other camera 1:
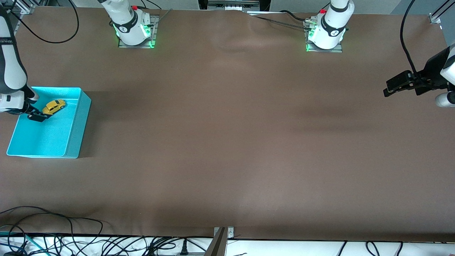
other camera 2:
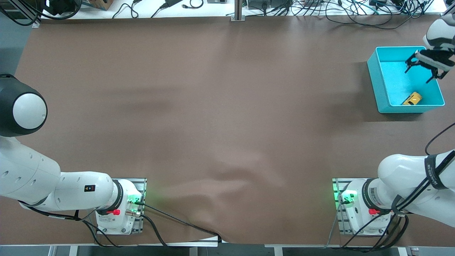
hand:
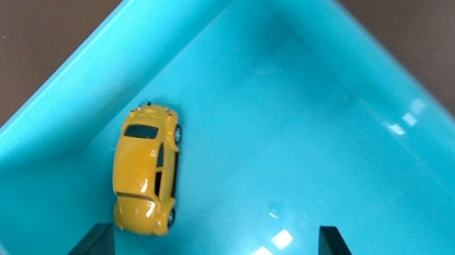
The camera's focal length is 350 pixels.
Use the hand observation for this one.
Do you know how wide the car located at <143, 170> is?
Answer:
roughly 5.0 centimetres
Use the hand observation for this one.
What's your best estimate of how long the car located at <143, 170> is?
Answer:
roughly 10.6 centimetres
